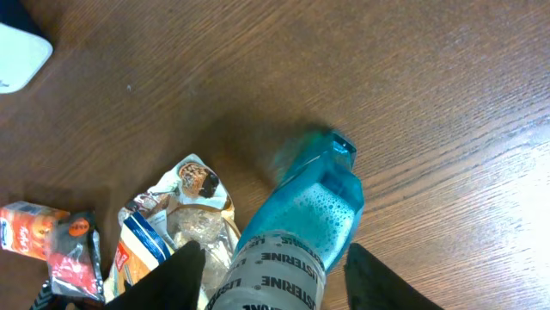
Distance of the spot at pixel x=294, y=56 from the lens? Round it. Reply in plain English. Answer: The depth is 22 cm.
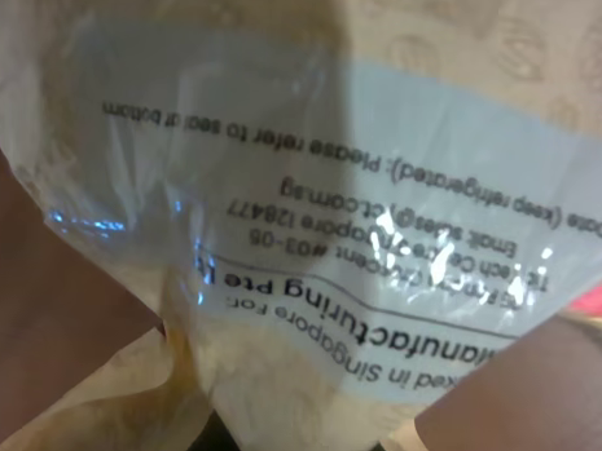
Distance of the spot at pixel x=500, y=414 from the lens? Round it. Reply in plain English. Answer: The depth is 23 cm.
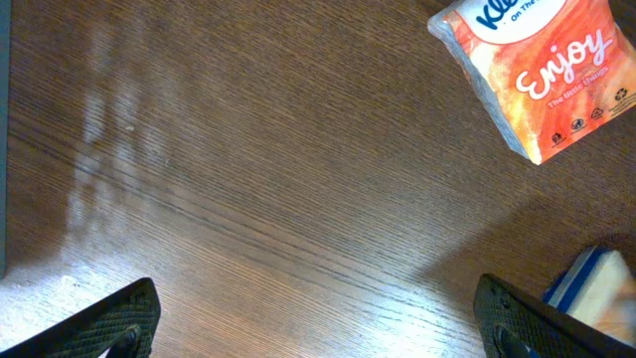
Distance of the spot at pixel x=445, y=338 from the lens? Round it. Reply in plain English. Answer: The depth is 21 cm.
